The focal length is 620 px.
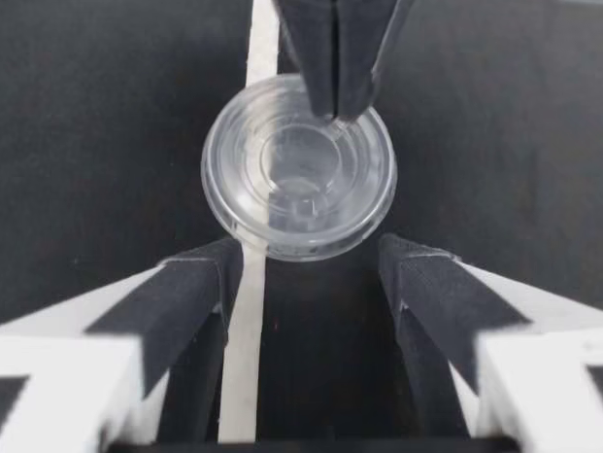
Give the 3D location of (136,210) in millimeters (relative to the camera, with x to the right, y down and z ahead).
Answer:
(-45, -4, 171)

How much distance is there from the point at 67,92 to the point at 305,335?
99 millimetres

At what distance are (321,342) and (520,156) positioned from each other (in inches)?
3.21

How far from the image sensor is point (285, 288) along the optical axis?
0.166 metres

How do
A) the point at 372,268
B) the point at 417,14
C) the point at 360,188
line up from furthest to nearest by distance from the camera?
the point at 417,14 > the point at 372,268 > the point at 360,188

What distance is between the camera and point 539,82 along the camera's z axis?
0.192m

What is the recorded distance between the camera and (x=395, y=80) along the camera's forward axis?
0.189 meters

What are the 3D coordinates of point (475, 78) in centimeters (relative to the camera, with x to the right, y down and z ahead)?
(5.4, -4.6, 19.1)

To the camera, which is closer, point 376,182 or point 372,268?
point 376,182

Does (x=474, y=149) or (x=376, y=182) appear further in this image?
(x=474, y=149)

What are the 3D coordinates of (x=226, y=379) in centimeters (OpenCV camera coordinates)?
(-1.9, 3.9, 15.7)

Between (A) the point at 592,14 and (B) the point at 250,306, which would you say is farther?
(A) the point at 592,14

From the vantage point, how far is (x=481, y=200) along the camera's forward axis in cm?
17.7

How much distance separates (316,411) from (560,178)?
9.8 centimetres

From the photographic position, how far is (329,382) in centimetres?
15.9

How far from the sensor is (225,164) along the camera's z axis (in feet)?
0.469

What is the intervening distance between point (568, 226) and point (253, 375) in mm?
98

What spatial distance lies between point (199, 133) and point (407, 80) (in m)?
0.065

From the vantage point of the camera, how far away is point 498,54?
0.194 meters

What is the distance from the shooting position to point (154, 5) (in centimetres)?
19.3

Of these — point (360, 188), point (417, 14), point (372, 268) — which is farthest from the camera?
point (417, 14)

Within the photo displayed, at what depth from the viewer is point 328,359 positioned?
160 millimetres

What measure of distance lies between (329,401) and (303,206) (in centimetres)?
5.2
